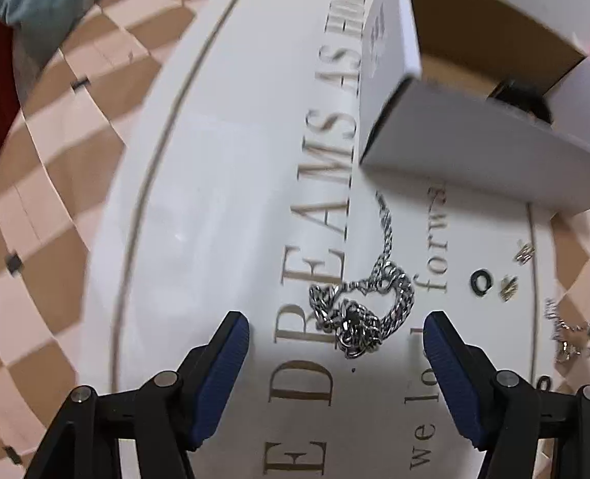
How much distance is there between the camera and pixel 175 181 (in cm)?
14.7

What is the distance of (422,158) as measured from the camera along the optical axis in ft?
0.464

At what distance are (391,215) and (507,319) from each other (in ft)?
0.300

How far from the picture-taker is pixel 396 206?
15.5 cm

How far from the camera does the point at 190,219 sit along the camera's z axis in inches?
5.63

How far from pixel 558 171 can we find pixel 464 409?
0.450ft

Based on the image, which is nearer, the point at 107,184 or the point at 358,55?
the point at 107,184

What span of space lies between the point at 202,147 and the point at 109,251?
70 mm

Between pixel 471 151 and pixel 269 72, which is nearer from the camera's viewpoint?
pixel 471 151

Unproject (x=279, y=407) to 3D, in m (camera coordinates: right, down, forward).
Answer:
(-0.009, 0.074, 0.124)

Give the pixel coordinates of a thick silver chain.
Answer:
(363, 305)

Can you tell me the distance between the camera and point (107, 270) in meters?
0.132

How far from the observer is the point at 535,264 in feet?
0.508

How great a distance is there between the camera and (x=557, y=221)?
16.6cm

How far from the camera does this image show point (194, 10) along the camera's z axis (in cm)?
18.4

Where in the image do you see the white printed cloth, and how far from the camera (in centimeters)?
[240,192], 14.9 centimeters

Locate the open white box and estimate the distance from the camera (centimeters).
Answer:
(502,146), 11.6 centimeters

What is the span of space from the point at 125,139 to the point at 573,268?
300mm

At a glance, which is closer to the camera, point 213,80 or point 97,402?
point 97,402

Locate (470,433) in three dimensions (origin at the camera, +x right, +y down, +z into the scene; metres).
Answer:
(0.044, 0.052, 0.062)
